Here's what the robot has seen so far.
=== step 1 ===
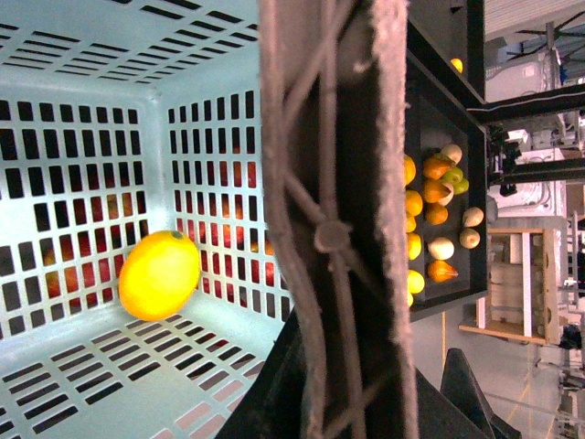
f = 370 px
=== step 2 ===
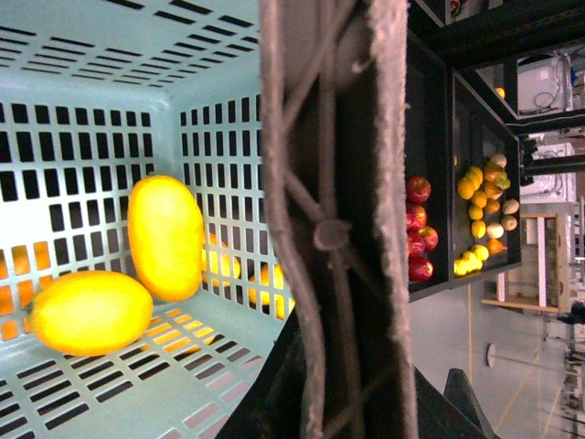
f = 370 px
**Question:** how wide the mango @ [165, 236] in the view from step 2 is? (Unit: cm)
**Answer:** 6.0 cm

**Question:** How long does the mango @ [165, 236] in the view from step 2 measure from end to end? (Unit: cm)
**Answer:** 10.1 cm

